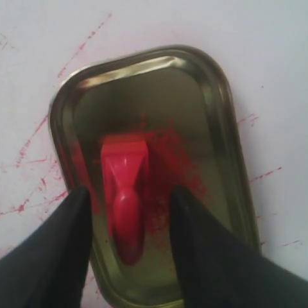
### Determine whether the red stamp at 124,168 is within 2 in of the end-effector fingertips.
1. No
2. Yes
2

